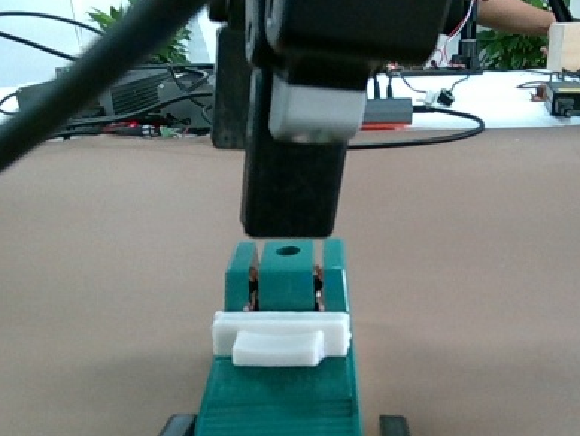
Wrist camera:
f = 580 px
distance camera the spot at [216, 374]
about 166 millimeters
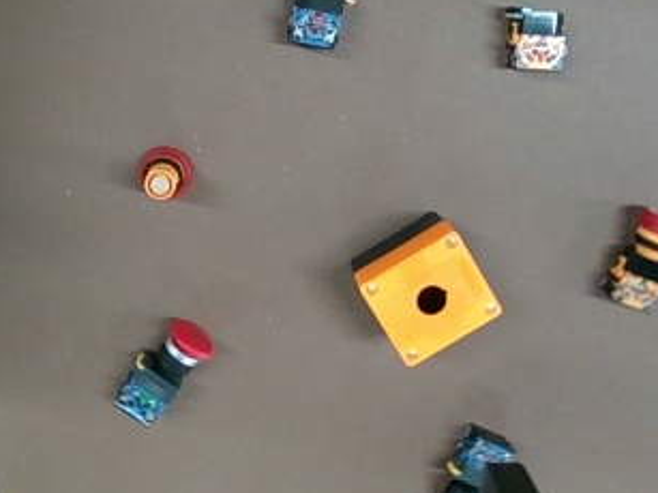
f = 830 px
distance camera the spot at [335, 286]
about 643 millimeters
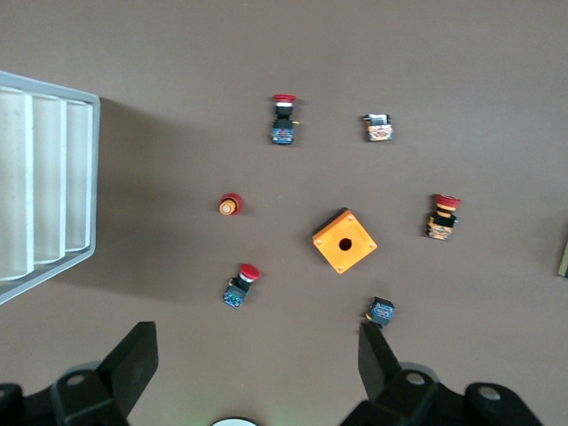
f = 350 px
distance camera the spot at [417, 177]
about 598 millimeters
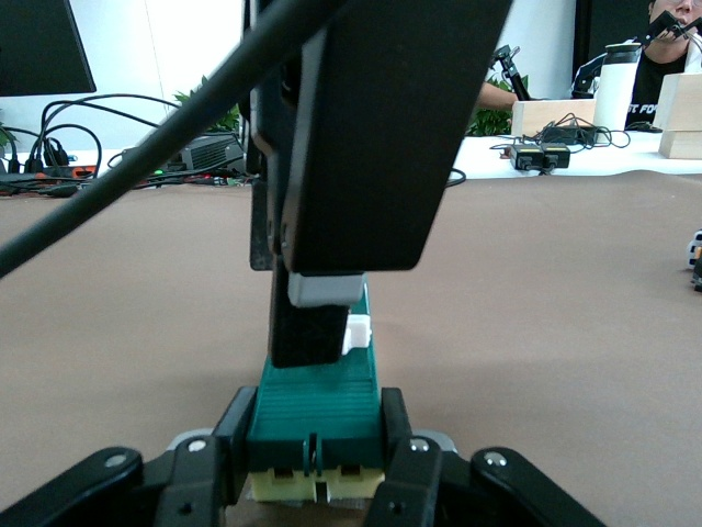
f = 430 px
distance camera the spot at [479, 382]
about 198 millimeters
